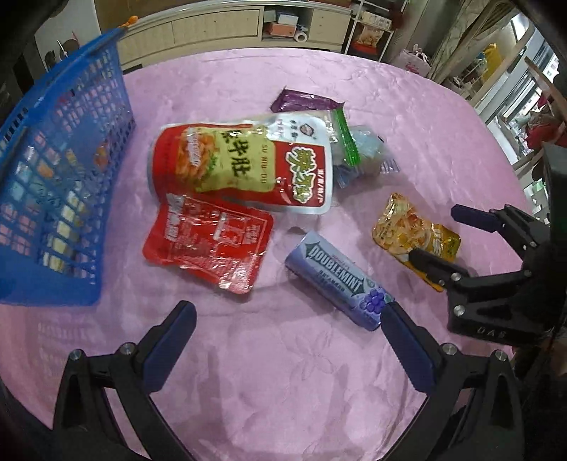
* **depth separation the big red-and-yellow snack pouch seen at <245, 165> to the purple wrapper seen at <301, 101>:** 6 cm.
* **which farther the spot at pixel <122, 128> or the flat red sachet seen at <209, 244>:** The spot at pixel <122, 128>.
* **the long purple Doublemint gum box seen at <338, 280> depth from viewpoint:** 13 cm.
